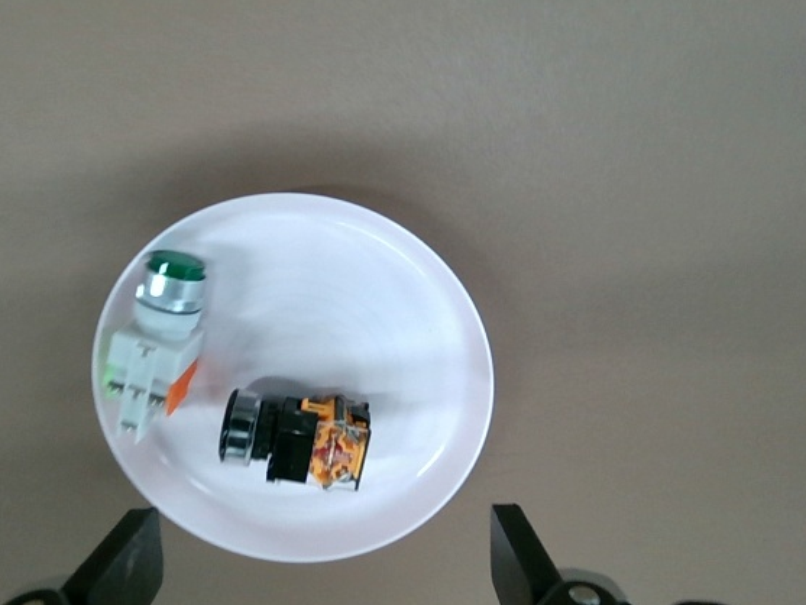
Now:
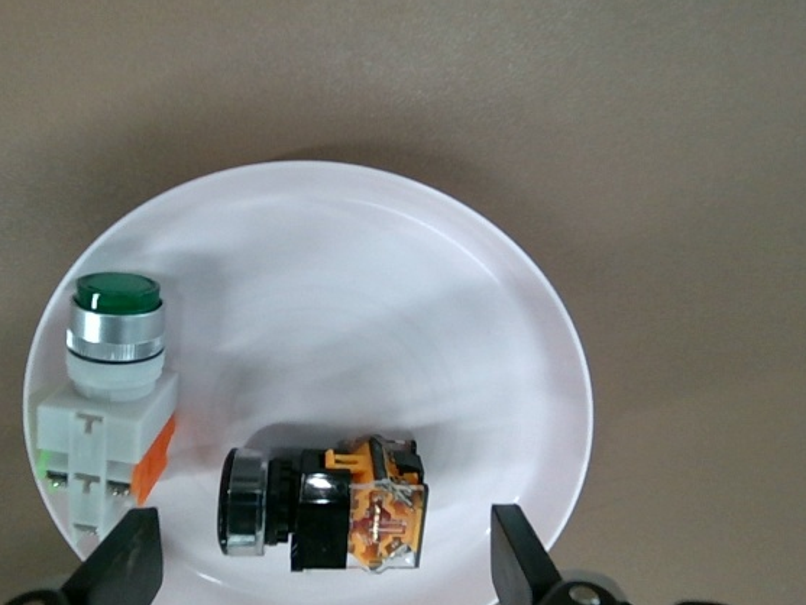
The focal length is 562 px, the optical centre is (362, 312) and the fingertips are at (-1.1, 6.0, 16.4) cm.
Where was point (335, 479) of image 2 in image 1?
[307, 417]
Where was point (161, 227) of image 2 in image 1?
[211, 225]
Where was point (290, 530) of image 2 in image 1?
[270, 450]
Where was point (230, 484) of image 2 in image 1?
[233, 412]
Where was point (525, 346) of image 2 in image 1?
[455, 347]
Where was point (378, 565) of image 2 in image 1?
[328, 484]
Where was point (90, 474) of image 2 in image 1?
[140, 386]
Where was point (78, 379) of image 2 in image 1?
[142, 320]
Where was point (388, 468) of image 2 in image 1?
[345, 416]
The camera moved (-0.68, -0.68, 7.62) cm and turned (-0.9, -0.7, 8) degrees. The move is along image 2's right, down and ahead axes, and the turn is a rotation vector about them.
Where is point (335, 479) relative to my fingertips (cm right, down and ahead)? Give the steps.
Match in image 1: (307, 417)
Lens distortion: small
With the camera's turn undone = (307, 417) rotated by (0.9, 0.7, -8) degrees = (329, 414)
Parallax in y = 414 − 479 = -65 px
Pixels from centre = 414 − 312 = 102 px
Depth = (focal length × move down − pixels from centre × move ahead) ÷ parallax = (562 × (-0.68) − 102 × 7.62) ÷ (-65) = (-382.16 − 777.24) ÷ (-65) = -1159.4 ÷ (-65) = 17.8 cm
Right of the camera = (x − centre x) × depth ÷ focal length = (335 − 362) × 17.8 ÷ 562 = -0.9 cm
Down from the camera = (y − centre y) × depth ÷ focal length = (479 − 312) × 17.8 ÷ 562 = 5.3 cm
Offset = (right, down, depth) − fingertips = (-0.9, 5.3, 17.8) − (-1.1, 6.0, 16.4) = (0.2, -0.7, 1.4) cm
Between the fingers? maybe
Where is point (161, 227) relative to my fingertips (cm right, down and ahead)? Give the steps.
Match in image 1: (211, 225)
Lens distortion: small
With the camera's turn undone = (211, 225) rotated by (0.9, 0.7, -8) degrees = (207, 238)
Parallax in x = 207 − 161 = 46 px
Pixels from centre = 207 − 362 = -155 px
Depth = (focal length × move right − pixels from centre × move ahead) ÷ parallax = (562 × (-0.68) − (-155) × 7.62) ÷ 46 = (-382.16 − (-1181.1)) ÷ 46 = 798.94 ÷ 46 = 17.4 cm
Right of the camera = (x − centre x) × depth ÷ focal length = (161 − 362) × 17.4 ÷ 562 = -6.2 cm
Down from the camera = (y − centre y) × depth ÷ focal length = (227 − 312) × 17.4 ÷ 562 = -2.6 cm
Offset = (right, down, depth) − fingertips = (-6.2, -2.6, 17.4) − (-1.1, 6.0, 16.4) = (-5.1, -8.6, 1.0) cm
Between the fingers? no
